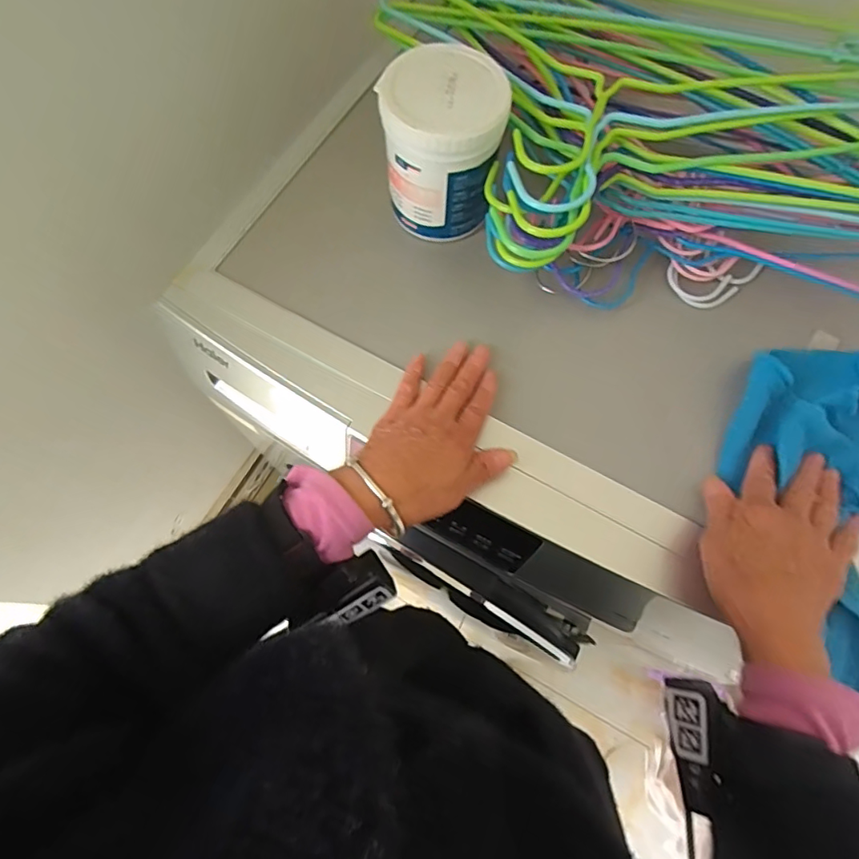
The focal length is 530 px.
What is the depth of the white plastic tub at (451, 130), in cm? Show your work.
Edge pixels: (442, 42), (442, 242)
Physical size ≈ 16.3 cm
Size in pixels = 242 − 42 = 200 px
Distance = focal length × physical size / size in pixels = 530 × 16.3 / 200 = 43.2 cm
